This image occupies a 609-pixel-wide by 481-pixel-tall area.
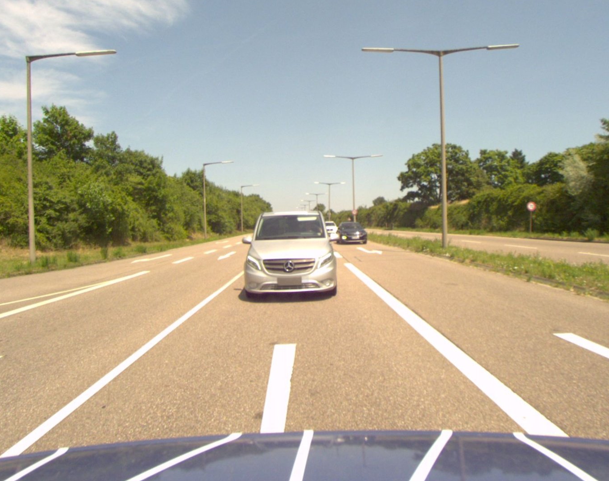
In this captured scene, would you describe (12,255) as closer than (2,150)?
Yes

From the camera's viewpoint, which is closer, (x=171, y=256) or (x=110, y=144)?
(x=171, y=256)

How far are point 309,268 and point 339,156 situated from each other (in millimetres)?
39925

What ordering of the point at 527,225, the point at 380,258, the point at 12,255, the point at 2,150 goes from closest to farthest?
the point at 380,258 → the point at 12,255 → the point at 2,150 → the point at 527,225

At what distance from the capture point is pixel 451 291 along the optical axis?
30.7 feet

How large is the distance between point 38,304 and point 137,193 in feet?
94.9

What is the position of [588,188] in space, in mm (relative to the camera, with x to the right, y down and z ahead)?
(18920, -3452, 26849)

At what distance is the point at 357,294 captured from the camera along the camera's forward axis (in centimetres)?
939

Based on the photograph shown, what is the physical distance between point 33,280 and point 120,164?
20027 mm

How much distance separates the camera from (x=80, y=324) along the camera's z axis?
7442mm

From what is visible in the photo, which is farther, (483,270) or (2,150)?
(2,150)

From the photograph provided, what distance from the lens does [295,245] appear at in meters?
8.49

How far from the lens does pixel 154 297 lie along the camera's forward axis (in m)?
10.1

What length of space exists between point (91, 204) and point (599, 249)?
27.2 meters

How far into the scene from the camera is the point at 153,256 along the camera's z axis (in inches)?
942

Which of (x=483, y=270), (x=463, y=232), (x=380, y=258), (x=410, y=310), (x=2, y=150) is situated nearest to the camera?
(x=410, y=310)

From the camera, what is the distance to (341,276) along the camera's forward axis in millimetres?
12376

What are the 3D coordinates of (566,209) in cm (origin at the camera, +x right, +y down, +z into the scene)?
(1935, -230, 2988)

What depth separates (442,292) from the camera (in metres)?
9.17

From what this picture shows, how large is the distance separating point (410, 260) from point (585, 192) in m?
18.2

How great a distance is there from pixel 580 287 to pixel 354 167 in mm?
39159

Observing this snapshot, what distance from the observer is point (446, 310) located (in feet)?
24.5

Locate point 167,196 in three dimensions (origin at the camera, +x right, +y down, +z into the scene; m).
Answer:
(-12.44, -4.03, 37.27)
